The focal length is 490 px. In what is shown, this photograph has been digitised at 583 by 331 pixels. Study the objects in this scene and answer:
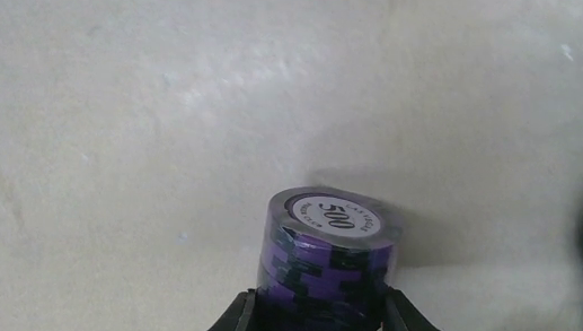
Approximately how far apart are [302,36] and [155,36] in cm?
4.9

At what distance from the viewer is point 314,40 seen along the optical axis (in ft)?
0.486

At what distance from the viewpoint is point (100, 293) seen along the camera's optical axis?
8.03 inches

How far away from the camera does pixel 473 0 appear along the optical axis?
13.2 centimetres

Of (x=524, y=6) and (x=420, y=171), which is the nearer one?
(x=524, y=6)

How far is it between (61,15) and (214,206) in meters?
0.081

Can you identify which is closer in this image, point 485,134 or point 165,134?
point 485,134

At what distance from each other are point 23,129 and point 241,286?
100 millimetres

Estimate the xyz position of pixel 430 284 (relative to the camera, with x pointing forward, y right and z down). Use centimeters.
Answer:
(16.1, 4.7, 4.0)

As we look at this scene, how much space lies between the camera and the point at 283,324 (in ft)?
0.430

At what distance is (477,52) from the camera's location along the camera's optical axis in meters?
0.136

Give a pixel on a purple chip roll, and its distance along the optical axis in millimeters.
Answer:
[329, 263], 122 millimeters

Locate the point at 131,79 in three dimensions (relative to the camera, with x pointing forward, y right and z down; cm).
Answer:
(17.0, -5.3, -2.9)

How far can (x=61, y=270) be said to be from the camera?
0.206 meters

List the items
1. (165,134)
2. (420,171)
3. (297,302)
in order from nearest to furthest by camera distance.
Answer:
(297,302) < (420,171) < (165,134)

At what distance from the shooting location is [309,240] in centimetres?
12.3

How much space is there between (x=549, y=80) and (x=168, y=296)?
15.5cm

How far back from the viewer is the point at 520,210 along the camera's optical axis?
0.145 m
